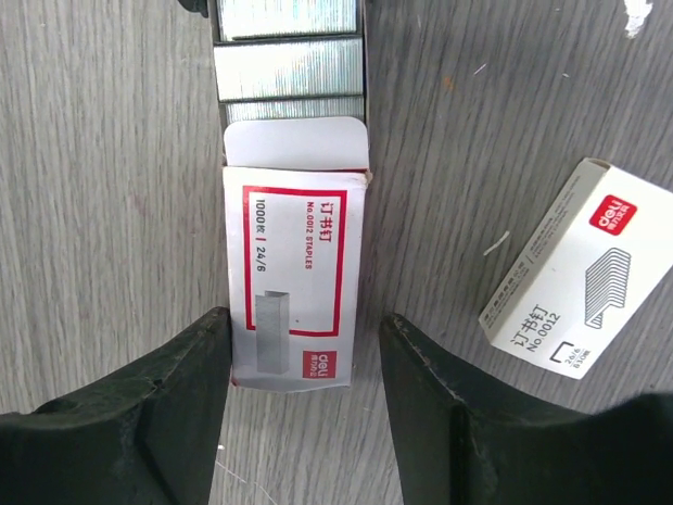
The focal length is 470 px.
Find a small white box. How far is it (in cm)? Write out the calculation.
Pixel: (618, 230)
Edges: (531, 362), (648, 184)
Size in pixels = √((648 − 531)² + (362 − 184)²) = 213 px
Actual size ≈ 5.5 cm
Distance = focal length × actual size ÷ size in pixels = 470 × 5.5 ÷ 213 = 12.1 cm
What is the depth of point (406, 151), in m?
0.129
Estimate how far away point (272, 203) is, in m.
0.119
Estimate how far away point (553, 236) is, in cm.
12.4
